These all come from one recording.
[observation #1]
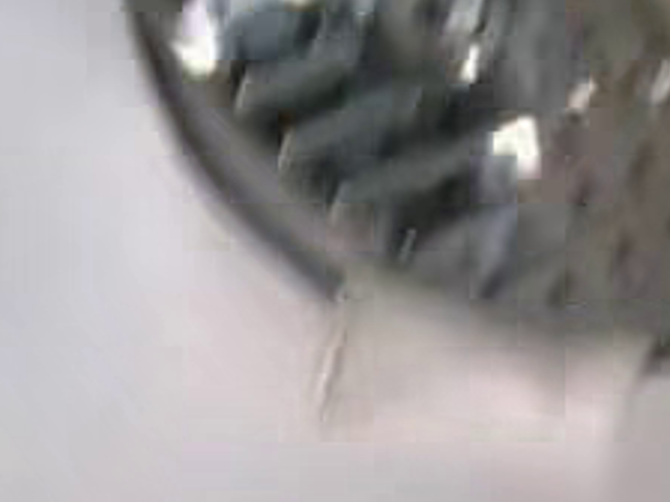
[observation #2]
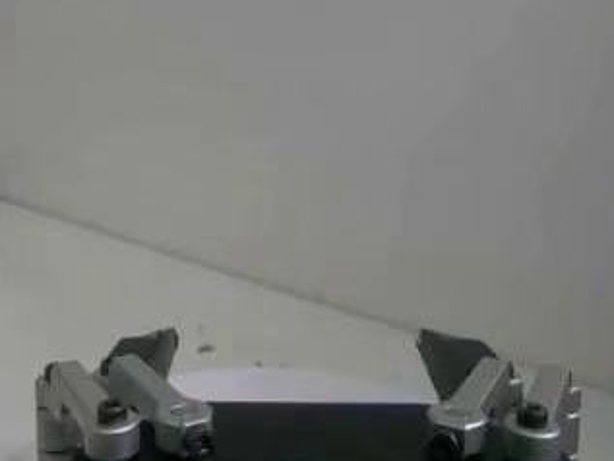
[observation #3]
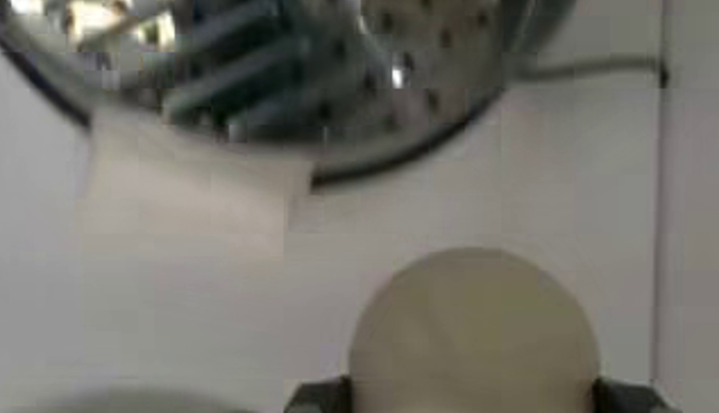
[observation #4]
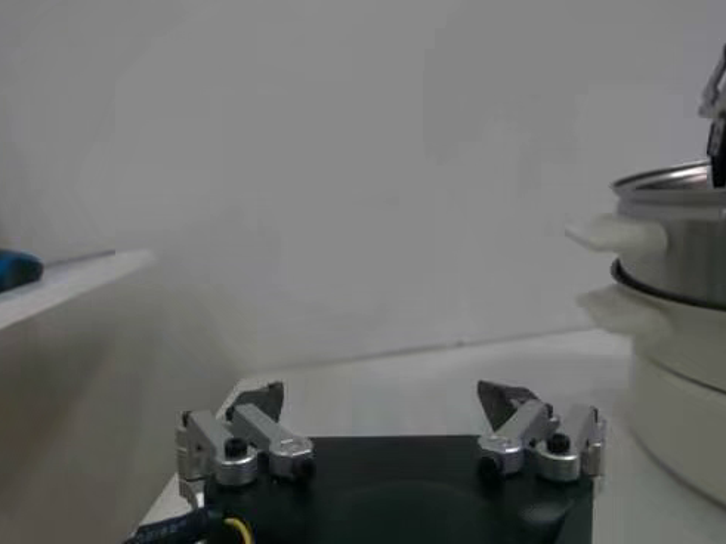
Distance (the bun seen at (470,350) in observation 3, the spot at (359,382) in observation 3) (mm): 36
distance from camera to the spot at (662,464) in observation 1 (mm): 454
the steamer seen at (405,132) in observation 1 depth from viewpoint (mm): 330
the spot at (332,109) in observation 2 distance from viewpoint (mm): 537
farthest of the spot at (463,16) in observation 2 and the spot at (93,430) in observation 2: spot at (463,16) in observation 2
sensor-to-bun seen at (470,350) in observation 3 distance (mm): 223
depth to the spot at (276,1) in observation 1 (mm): 334
